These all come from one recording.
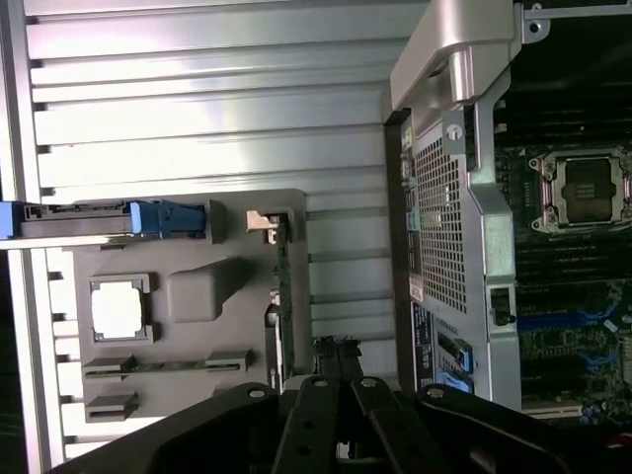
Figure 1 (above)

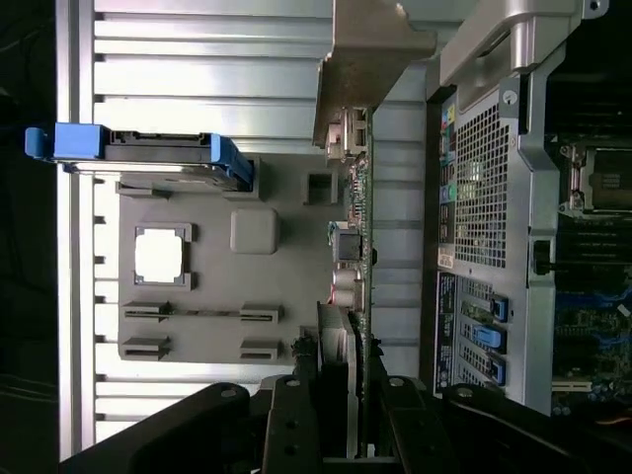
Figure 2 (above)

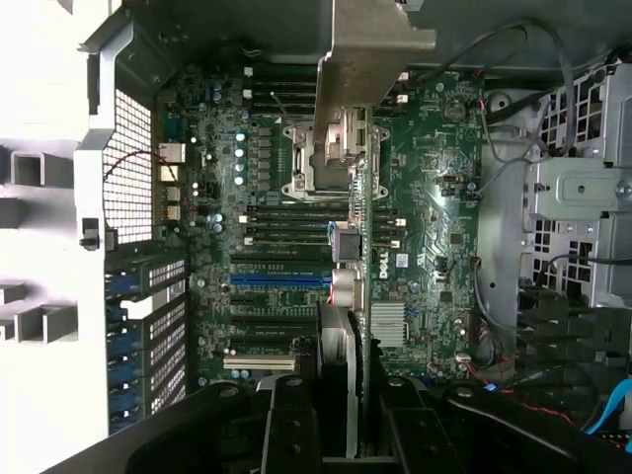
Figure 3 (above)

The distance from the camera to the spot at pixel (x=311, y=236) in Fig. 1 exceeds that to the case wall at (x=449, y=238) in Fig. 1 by 11.8 centimetres.
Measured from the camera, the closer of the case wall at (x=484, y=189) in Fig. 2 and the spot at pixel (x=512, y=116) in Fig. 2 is the spot at pixel (x=512, y=116) in Fig. 2.
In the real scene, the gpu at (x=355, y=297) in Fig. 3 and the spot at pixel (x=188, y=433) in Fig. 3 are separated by 7.0 centimetres, point to point.
